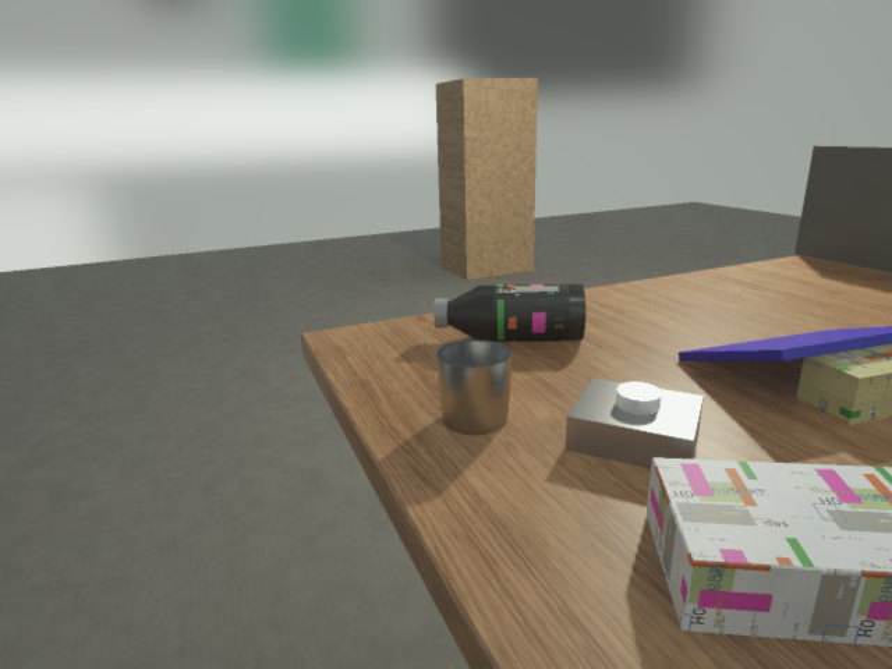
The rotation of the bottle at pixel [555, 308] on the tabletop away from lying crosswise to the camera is 4 degrees.
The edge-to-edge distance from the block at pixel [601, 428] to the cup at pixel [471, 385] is 48 mm.
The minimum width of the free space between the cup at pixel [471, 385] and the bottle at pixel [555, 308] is 117 mm.
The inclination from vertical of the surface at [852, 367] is 88 degrees.
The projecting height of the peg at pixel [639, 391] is 11 mm.
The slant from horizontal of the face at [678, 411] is 0 degrees.
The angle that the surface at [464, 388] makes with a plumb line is 2 degrees.
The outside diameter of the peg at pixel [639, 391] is 29 mm.
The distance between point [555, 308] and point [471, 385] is 191 mm.
